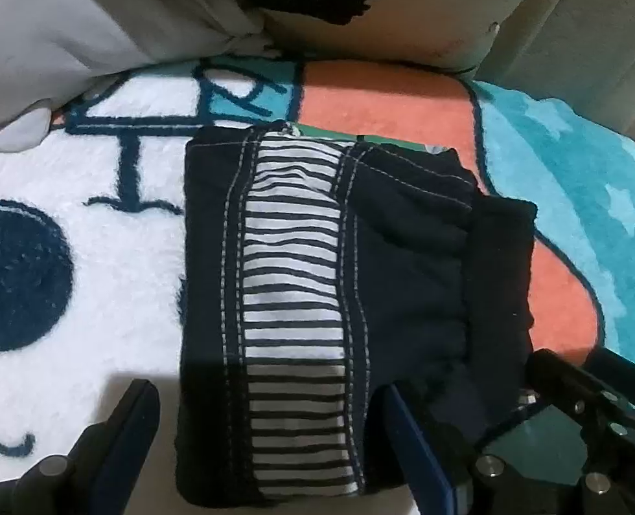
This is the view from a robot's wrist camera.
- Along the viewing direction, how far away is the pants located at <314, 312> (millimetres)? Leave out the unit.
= 128
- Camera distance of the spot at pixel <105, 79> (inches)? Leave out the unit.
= 8.7
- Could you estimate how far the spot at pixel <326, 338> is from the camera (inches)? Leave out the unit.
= 4.9
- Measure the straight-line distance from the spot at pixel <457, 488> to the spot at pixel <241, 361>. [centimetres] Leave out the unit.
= 8.2
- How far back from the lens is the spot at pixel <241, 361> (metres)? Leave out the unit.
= 0.127
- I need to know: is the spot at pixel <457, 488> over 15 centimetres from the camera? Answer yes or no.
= No
